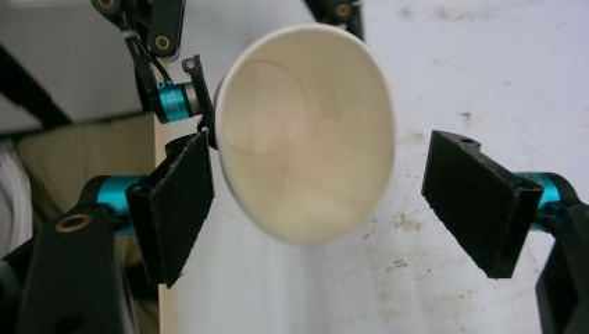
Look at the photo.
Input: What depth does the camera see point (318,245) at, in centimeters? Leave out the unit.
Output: 22.5
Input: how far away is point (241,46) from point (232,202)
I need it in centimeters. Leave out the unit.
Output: 15.6
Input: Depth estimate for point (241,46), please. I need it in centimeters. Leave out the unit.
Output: 29.4
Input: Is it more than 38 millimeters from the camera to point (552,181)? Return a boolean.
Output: True
